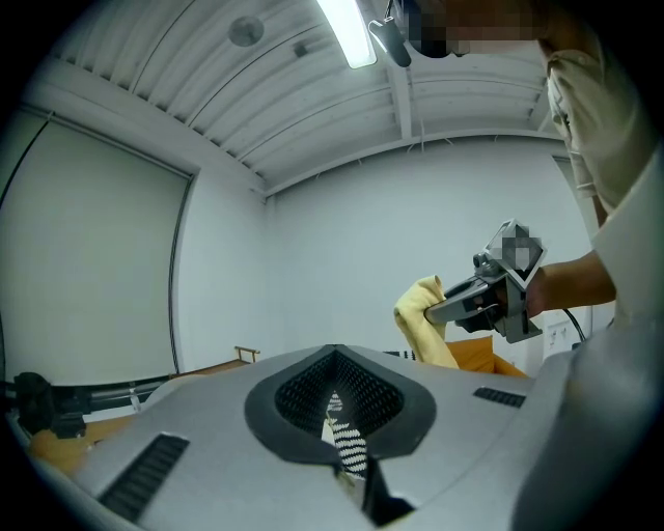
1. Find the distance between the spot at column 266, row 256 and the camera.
around 2.05 m
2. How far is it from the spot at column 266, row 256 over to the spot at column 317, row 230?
around 0.82 m
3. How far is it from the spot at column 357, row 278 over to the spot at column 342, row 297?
around 0.25 m
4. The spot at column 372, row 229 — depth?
around 1.61 m
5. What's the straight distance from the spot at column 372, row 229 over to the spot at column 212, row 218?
around 1.72 m
